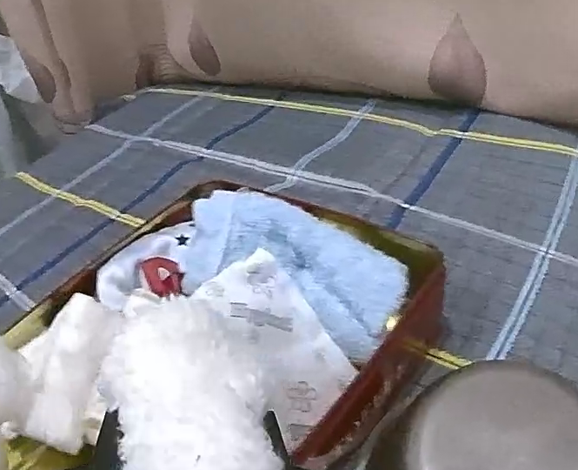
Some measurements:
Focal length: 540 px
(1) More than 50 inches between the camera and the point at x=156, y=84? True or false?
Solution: false
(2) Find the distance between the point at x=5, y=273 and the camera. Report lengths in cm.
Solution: about 38.9 centimeters
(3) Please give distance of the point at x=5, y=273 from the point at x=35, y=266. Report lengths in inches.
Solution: about 1.1 inches
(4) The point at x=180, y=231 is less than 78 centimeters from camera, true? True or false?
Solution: true
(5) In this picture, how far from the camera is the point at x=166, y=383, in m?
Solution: about 0.104 meters
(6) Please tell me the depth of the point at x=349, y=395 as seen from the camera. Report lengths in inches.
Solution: about 8.2 inches
